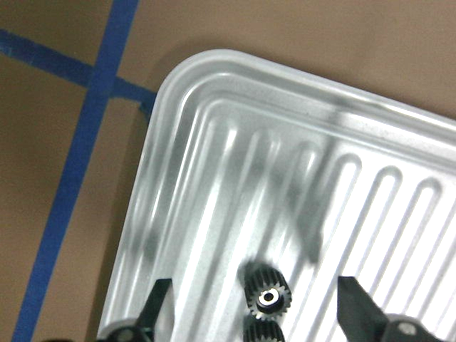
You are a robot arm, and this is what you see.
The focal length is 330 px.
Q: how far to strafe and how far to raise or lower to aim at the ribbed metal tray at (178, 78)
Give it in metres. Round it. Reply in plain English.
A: To face the ribbed metal tray at (178, 78) head-on, the hand should translate 0.03 m to the left and 0.10 m up.
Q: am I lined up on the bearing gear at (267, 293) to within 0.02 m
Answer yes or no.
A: yes
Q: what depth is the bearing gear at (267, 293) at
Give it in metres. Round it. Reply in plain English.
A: The bearing gear at (267, 293) sits 0.16 m from the camera.
